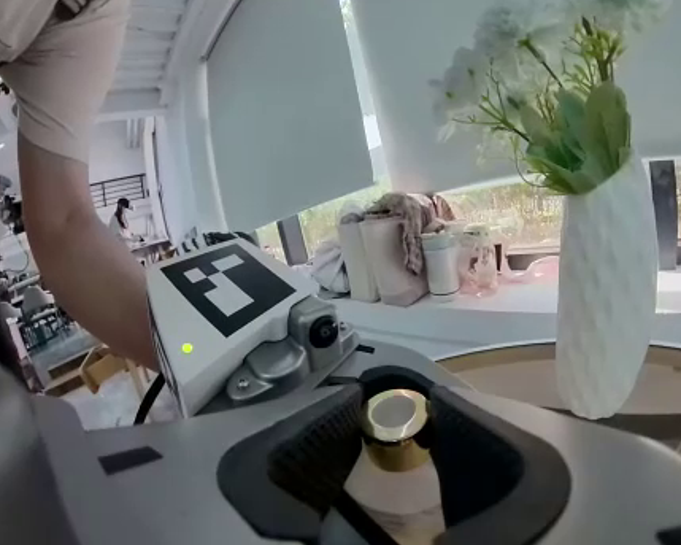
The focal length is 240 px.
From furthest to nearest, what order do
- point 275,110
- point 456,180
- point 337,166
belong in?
point 275,110, point 337,166, point 456,180

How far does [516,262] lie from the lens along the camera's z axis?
0.639 meters

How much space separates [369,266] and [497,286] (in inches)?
14.77

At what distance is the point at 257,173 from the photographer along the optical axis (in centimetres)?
143.6

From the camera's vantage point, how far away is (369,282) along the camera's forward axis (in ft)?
2.367

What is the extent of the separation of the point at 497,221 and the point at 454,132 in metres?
0.333

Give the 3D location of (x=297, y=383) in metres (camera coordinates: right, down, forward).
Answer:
(-0.025, 0.061, 0.128)

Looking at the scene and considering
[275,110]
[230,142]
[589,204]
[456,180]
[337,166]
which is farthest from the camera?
[230,142]

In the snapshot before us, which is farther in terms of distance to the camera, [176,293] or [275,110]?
[275,110]

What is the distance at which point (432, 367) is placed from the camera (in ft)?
0.475

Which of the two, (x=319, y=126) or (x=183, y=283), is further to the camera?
(x=319, y=126)

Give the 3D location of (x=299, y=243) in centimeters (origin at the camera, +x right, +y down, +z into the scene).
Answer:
(-24.6, -16.7, 143.5)

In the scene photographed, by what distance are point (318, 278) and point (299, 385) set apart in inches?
27.85

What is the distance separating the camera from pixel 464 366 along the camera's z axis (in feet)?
0.888

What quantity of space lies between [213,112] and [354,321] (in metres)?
2.132

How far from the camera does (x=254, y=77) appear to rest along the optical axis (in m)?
1.251

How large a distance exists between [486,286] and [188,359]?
650mm

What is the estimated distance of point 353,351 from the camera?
0.541 feet

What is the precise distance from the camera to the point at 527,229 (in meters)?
0.637

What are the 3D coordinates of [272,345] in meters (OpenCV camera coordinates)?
(-0.039, 0.040, 0.134)

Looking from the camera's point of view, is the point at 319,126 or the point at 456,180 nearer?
the point at 456,180

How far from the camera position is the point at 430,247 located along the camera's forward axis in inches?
22.73

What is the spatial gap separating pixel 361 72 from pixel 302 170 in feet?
1.704
